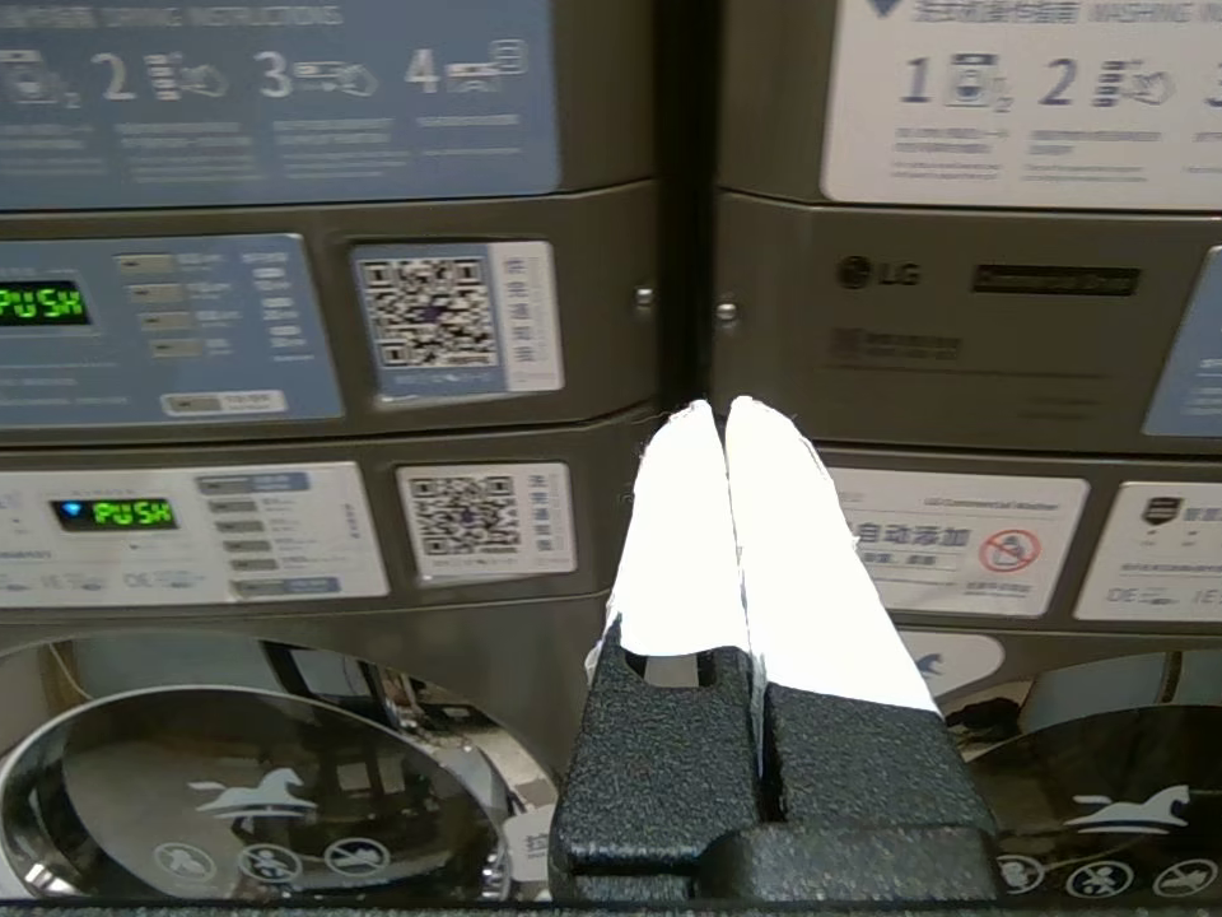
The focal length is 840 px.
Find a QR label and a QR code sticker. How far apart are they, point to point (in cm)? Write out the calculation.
QR label: at (489, 511), depth ~ 51.3 cm
QR code sticker: at (427, 291), depth ~ 42.9 cm
Gap across the image ~ 11.9 cm
Depth gap = 51.3 - 42.9 = 8.4 cm
Straight-line distance = sqrt(gap across the image**2 + depth gap**2) = sqrt(11.9**2 + 8.4**2) = 14.6 cm
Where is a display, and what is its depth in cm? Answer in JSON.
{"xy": [14, 303], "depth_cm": 41.8}
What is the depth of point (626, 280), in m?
0.45
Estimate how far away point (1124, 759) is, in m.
0.62
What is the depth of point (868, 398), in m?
0.44
